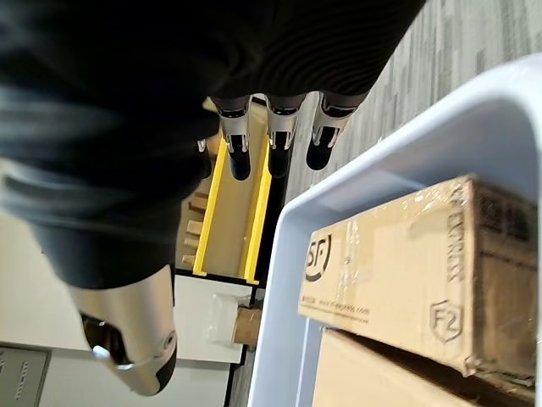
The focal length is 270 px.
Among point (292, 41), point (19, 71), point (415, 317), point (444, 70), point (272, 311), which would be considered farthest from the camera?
point (444, 70)

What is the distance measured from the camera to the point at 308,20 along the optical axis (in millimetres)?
62

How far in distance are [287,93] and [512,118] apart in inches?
5.00

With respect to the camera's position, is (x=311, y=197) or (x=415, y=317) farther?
(x=311, y=197)

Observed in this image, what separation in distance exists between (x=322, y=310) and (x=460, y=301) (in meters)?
0.166

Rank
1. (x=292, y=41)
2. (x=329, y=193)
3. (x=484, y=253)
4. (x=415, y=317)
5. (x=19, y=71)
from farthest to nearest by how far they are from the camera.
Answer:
(x=329, y=193), (x=415, y=317), (x=484, y=253), (x=292, y=41), (x=19, y=71)

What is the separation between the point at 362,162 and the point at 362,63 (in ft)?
0.545

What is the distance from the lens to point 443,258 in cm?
18.0

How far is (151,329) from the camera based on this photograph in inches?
3.03

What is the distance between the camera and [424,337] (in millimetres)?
179

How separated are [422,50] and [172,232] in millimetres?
1003

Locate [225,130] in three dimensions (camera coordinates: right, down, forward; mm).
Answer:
(-18, -48, 147)

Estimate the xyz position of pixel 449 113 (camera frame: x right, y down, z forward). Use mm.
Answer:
(111, -61, 156)

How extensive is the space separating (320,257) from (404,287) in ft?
0.459

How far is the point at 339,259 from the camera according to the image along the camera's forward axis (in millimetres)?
300

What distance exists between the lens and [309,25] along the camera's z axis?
6.3 cm

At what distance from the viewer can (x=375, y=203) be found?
0.268 metres

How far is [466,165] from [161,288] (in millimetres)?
199

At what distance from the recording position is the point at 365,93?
3.86 inches

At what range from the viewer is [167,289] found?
3.03 inches

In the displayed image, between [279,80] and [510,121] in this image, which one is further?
[510,121]

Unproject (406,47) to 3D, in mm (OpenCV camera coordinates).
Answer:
(468, -539, 847)

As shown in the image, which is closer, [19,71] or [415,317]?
[19,71]
